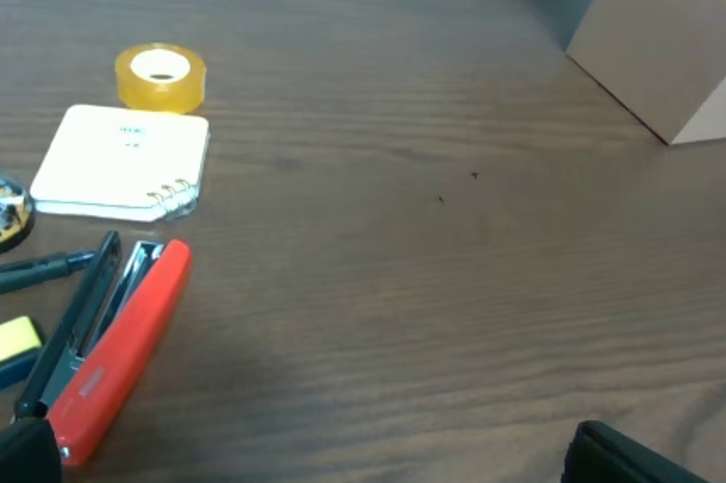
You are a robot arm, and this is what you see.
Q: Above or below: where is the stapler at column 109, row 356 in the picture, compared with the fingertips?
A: above
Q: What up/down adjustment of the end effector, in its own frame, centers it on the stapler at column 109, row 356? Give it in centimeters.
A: 5.5 down
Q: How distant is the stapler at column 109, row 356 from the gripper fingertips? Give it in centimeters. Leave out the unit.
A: 13.6
